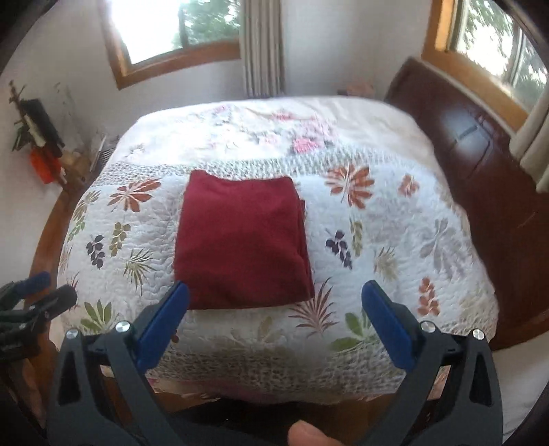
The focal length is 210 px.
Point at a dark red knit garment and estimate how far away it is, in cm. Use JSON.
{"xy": [241, 245], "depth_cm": 33.7}
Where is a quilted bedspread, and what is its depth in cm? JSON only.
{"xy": [384, 219], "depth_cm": 52.2}
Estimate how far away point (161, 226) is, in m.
0.45
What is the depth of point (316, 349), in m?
0.34
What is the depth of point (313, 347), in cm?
33.8
